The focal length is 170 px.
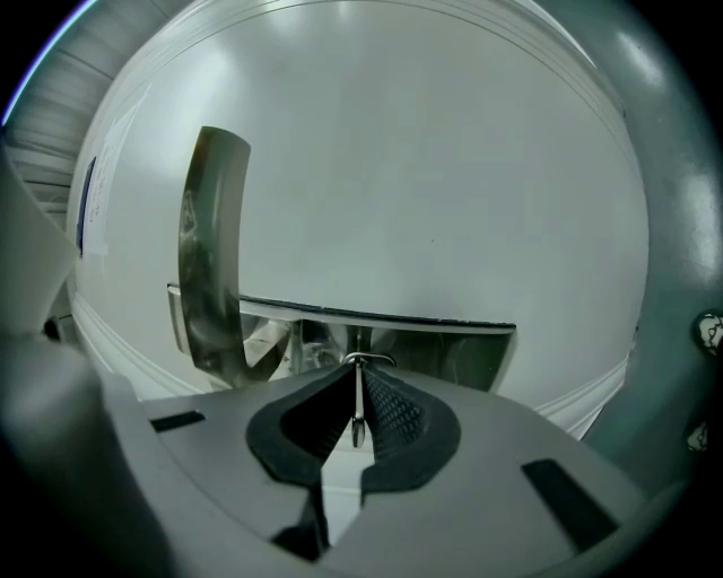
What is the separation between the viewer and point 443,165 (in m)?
0.095

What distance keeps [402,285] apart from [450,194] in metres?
0.069

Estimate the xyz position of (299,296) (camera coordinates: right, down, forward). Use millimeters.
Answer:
(-43, 8, 113)

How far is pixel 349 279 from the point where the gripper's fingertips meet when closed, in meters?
0.057

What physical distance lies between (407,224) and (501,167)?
0.093 m

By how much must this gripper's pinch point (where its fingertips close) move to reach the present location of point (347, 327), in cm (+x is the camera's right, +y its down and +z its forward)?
(-0.3, -2.5, 0.2)

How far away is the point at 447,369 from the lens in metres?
0.116

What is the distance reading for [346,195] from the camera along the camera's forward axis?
102 millimetres

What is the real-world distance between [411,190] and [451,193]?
0.028 m

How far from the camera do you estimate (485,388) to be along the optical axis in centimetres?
12.1

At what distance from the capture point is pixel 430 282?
4.30 inches

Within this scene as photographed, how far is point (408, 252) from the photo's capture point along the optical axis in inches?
4.19

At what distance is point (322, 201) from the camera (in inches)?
4.03

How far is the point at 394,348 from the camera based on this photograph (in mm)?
114

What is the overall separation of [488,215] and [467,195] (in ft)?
0.070

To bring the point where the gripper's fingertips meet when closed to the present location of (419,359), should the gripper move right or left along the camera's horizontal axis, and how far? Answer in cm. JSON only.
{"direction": "right", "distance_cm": 4.8}

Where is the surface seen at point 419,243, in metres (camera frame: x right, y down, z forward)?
(0.037, -0.027, 0.105)

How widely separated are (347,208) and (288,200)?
0.133 ft

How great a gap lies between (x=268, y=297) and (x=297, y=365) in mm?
55

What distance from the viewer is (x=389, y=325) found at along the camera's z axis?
0.109m

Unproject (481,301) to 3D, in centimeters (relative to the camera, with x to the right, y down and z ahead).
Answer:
(8.8, 1.3, 11.1)
